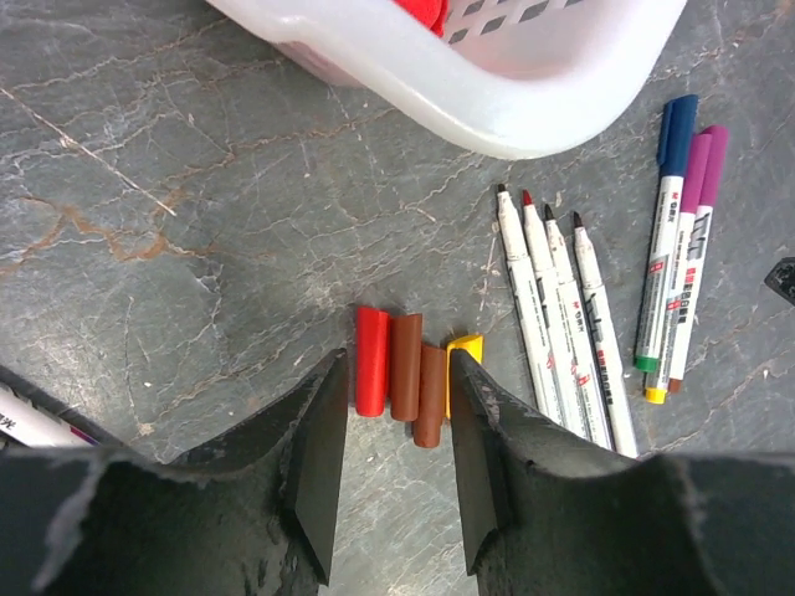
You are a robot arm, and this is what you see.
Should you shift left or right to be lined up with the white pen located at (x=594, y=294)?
I'm going with right.
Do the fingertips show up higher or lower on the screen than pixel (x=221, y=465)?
In the shot, the fingertips appear higher than pixel (x=221, y=465).
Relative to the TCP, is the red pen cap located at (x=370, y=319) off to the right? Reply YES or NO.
NO
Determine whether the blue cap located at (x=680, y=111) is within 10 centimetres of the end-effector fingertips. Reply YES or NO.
NO
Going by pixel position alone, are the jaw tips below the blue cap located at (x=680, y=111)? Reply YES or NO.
YES.
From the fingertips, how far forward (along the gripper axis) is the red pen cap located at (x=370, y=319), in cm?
Roughly 2.9 centimetres.
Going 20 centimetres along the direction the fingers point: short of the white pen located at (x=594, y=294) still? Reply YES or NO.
NO
